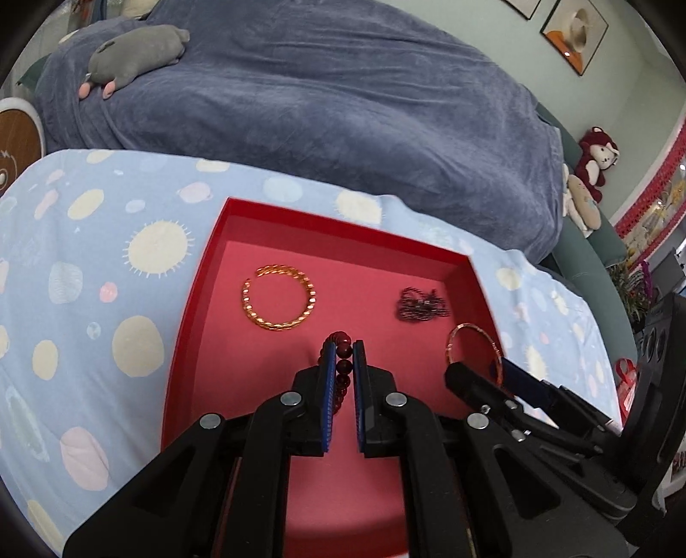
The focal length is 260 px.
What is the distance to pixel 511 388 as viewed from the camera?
0.154 m

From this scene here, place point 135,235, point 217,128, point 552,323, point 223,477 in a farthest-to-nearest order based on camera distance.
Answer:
1. point 217,128
2. point 552,323
3. point 135,235
4. point 223,477

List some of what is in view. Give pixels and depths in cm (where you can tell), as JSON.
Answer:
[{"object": "dark red bead bracelet", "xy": [341, 343]}, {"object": "covered blue sofa", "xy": [343, 107], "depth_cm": 67.0}, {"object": "gold twisted bracelet", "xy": [278, 297]}, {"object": "red tray", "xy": [428, 250], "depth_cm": 24.7}]

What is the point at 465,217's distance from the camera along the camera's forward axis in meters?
0.823

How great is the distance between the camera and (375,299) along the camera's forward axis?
239mm

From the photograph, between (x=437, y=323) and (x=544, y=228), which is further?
(x=544, y=228)

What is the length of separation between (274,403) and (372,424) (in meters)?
0.031

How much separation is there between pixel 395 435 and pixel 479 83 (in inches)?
55.65

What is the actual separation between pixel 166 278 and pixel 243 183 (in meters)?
0.149

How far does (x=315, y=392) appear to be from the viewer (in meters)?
0.085

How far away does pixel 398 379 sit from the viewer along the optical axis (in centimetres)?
20.0

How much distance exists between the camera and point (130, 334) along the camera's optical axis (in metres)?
0.143

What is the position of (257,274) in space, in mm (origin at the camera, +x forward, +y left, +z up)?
(210, 71, 4)

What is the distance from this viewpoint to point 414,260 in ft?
0.838

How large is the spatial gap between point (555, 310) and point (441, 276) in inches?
11.99

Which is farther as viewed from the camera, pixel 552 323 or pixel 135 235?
pixel 552 323

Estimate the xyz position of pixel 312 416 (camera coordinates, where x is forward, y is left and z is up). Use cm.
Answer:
(7.3, 1.0, -4.3)

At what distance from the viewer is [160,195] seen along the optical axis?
0.736ft
